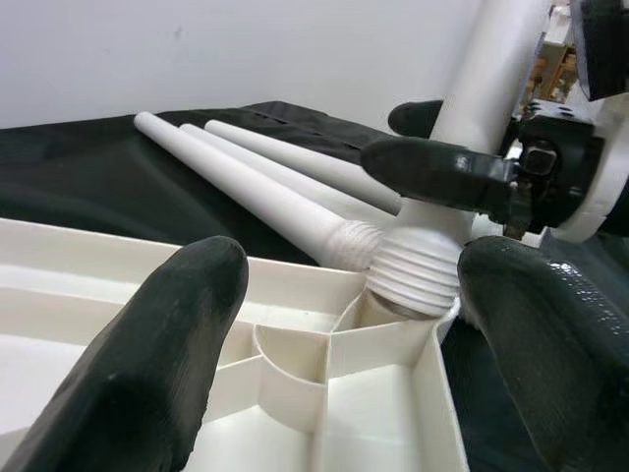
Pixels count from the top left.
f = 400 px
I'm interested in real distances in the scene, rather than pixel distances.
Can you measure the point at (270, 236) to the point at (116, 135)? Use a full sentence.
The point at (270, 236) and the point at (116, 135) are 288 mm apart.
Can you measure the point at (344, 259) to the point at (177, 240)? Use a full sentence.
The point at (344, 259) and the point at (177, 240) are 128 mm apart.
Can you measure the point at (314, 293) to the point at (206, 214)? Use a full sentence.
The point at (314, 293) and the point at (206, 214) are 141 mm apart.
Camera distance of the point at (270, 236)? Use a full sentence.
From the viewpoint of this photo, the point at (270, 236) is 311 mm away.
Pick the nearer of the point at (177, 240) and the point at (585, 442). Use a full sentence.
In the comparison between the point at (177, 240) and the point at (585, 442), the closer to the camera is the point at (585, 442).
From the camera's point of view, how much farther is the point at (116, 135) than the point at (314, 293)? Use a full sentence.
The front-to-back separation from the point at (314, 293) back to the point at (116, 135) is 240 mm.
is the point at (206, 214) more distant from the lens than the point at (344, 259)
Yes
